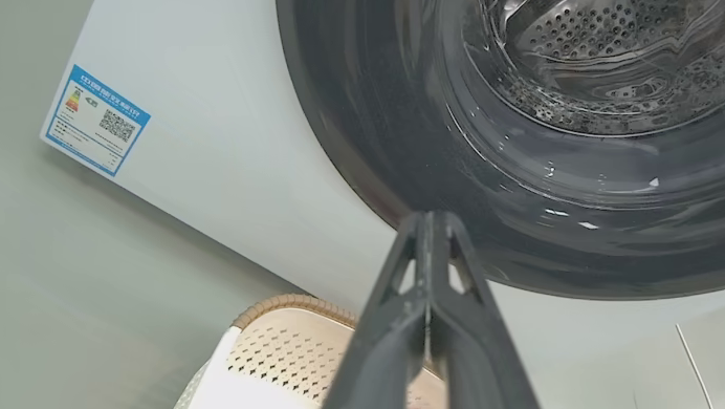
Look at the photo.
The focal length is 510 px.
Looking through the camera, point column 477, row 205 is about 41.6cm away.
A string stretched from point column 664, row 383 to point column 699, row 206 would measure 82.0cm.
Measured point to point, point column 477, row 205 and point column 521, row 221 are 4.3cm apart.
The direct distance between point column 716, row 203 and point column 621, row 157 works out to 8.4cm.
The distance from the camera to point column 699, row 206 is 38.7cm.
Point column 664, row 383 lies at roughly 101.1cm from the camera.
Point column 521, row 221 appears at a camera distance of 42.3cm.
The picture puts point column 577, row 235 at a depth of 42.1cm.
